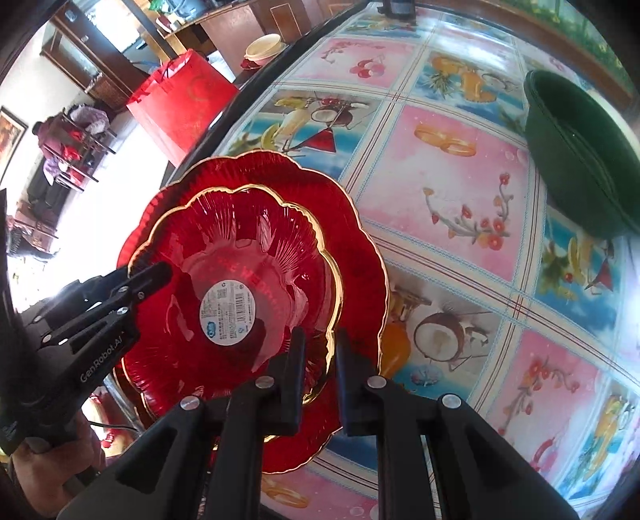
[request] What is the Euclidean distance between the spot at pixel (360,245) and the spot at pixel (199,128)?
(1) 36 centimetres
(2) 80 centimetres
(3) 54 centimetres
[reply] 3
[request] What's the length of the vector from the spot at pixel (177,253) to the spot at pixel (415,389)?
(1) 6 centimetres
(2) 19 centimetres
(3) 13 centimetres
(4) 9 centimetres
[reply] 2
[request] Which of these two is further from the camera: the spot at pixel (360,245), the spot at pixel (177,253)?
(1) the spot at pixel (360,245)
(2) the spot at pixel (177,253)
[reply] 2
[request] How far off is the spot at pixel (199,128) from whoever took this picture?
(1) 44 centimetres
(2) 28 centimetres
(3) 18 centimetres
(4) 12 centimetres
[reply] 1
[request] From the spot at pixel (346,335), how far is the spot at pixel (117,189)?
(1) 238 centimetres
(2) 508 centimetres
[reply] 1
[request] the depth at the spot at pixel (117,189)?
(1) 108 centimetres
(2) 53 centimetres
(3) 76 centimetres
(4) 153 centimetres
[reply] 4
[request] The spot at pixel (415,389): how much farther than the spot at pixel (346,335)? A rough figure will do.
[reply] 2 centimetres
